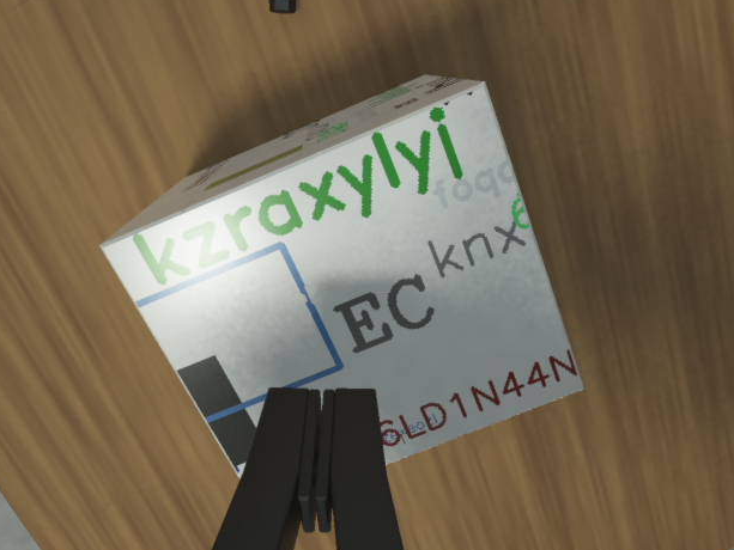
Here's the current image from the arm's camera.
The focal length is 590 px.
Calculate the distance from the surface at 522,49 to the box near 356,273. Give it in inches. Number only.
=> 4.8
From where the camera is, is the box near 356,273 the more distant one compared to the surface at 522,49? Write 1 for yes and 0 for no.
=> 0
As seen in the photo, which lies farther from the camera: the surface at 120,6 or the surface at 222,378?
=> surface at 120,6
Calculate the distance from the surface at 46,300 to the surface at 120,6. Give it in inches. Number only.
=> 4.5
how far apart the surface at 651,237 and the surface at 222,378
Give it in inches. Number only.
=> 7.2
